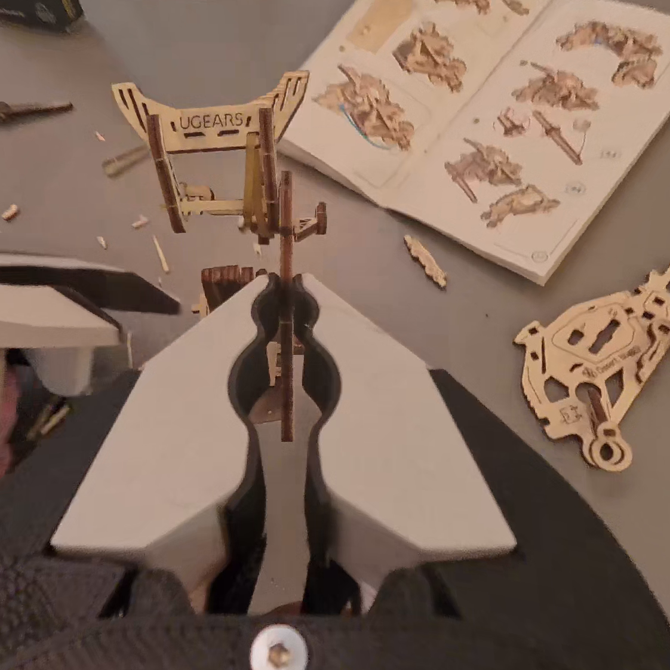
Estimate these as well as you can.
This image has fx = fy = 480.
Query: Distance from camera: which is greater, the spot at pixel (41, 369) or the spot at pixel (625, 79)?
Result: the spot at pixel (625, 79)
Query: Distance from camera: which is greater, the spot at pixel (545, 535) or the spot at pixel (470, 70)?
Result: the spot at pixel (470, 70)
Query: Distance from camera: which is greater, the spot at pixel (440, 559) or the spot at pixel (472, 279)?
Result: the spot at pixel (472, 279)
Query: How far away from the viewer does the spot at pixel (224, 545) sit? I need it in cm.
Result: 7.0 centimeters
